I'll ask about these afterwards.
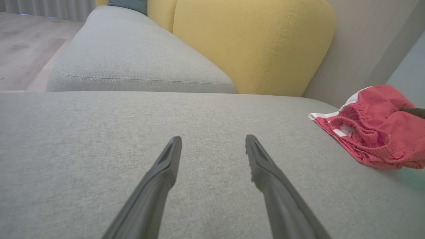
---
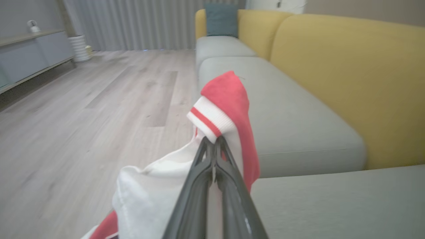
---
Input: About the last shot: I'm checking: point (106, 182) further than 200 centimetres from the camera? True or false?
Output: false
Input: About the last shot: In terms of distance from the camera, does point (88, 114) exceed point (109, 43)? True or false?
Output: false
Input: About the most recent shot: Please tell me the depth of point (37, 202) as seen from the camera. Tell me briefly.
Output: Roughly 69.1 centimetres from the viewpoint.
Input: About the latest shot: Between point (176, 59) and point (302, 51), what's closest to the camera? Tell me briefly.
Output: Point (302, 51).
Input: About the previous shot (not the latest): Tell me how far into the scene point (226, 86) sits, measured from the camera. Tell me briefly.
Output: I'd say 59.1 centimetres.
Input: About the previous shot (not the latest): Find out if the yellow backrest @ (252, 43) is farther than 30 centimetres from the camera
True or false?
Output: true
